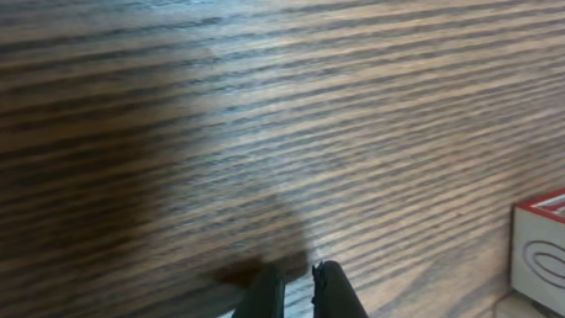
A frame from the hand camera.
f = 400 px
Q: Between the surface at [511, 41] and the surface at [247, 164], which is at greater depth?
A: Comparing the surface at [511, 41] with the surface at [247, 164], the object at greater depth is the surface at [511, 41].
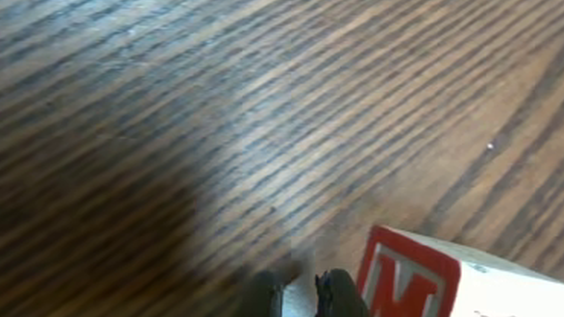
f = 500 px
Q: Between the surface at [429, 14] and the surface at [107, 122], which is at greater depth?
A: Comparing the surface at [429, 14] with the surface at [107, 122], the object at greater depth is the surface at [429, 14].
